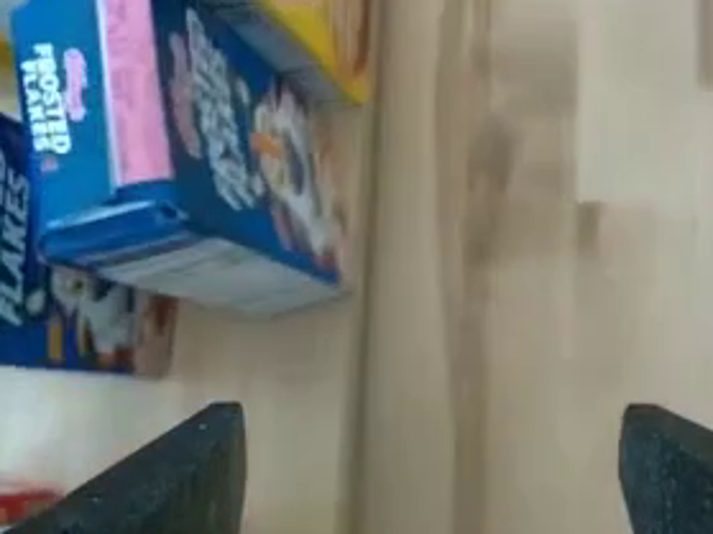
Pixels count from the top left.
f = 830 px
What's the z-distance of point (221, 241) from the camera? 212 millimeters
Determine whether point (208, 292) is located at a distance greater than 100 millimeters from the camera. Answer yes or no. yes
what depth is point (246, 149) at 235 millimeters
